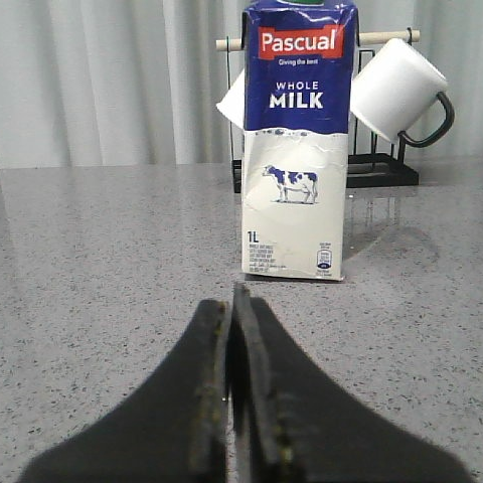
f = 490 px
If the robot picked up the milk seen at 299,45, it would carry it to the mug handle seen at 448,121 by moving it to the right in the frame.
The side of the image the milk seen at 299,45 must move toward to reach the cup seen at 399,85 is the right.
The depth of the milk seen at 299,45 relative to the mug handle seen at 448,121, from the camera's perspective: closer.
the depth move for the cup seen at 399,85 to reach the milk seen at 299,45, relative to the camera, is closer
